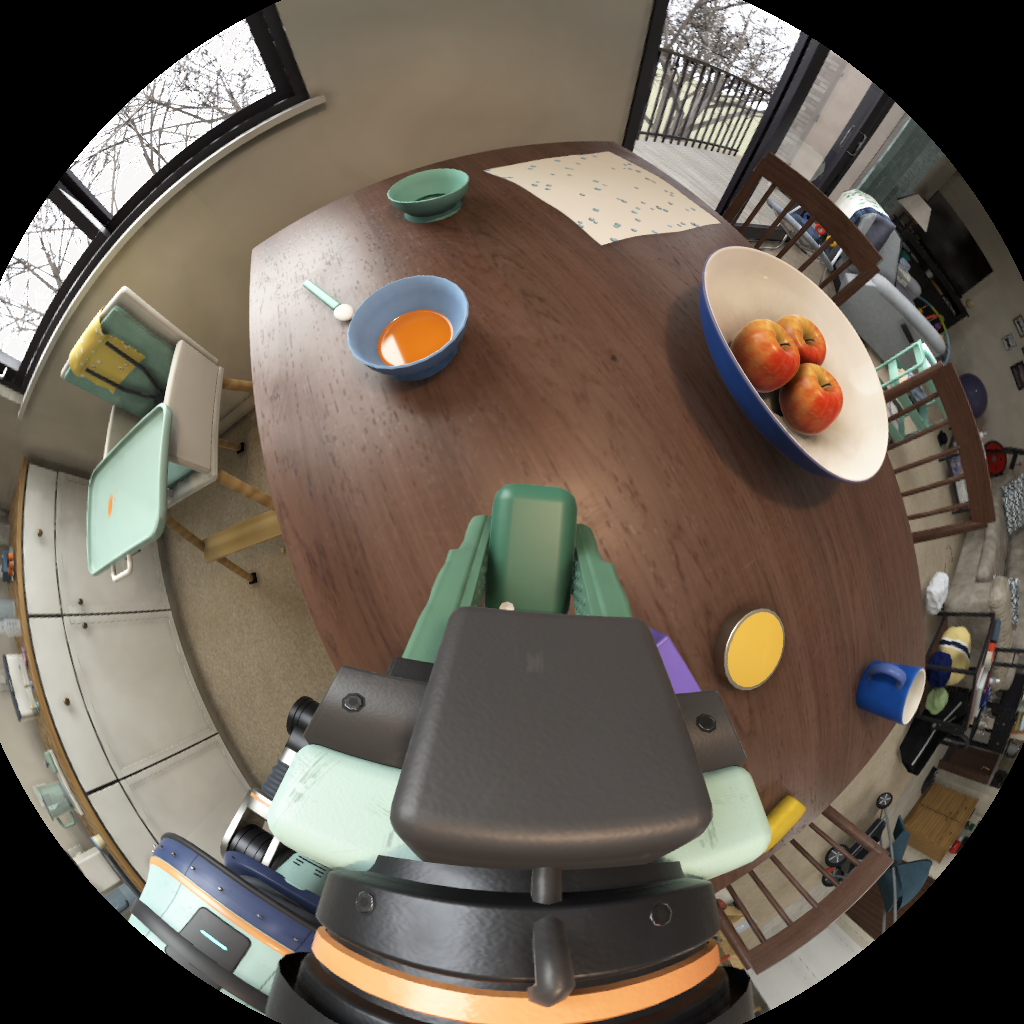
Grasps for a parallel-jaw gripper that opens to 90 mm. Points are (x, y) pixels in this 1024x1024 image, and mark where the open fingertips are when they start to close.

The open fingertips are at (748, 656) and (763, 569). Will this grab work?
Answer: No

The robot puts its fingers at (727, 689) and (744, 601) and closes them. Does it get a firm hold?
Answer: Yes

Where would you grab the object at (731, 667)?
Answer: [[730, 688], [749, 602]]

